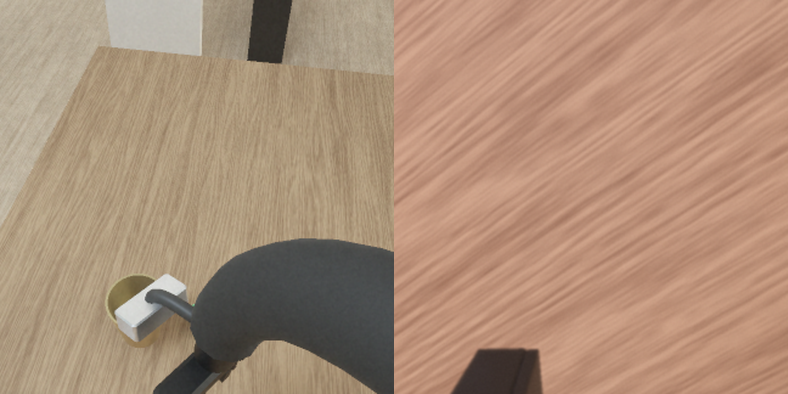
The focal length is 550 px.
I'd like to know the distance between point (563, 234) and point (471, 249). Use cm.
4.2 cm
How far does the camera sit from point (471, 249) (cm)?
24.2 cm
Is point (623, 379) farther from the camera than point (787, 160), or is it the other way around?
Point (623, 379)
Guess how far point (588, 82) is from the lens. Use cm.
21.4 cm
depth from camera for point (563, 234)
Use cm.
23.2 cm
